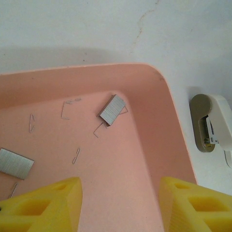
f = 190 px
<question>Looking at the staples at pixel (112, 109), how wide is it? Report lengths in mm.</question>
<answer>13 mm</answer>
